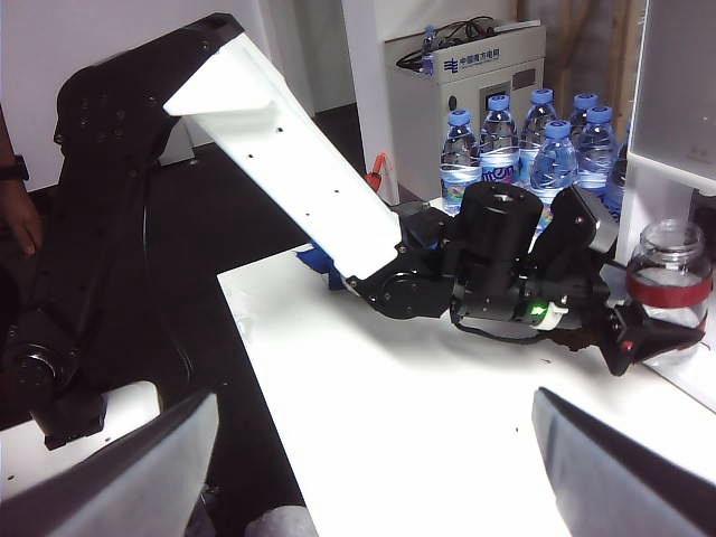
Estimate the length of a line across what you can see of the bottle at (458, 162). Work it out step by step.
Actual span: about 6.1 cm
Edges: (441, 162), (479, 162)
Span in the image = 479 - 441 = 38 px
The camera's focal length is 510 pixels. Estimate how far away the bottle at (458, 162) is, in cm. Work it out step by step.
Depth = focal length * actual span / span in the image = 510 * 6.1 / 38 = 81.9 cm
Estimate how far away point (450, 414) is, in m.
0.515
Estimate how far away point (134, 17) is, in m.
2.987
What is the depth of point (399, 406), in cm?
53.3
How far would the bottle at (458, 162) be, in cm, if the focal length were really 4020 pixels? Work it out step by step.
Depth = focal length * actual span / span in the image = 4020 * 6.1 / 38 = 645.3 cm
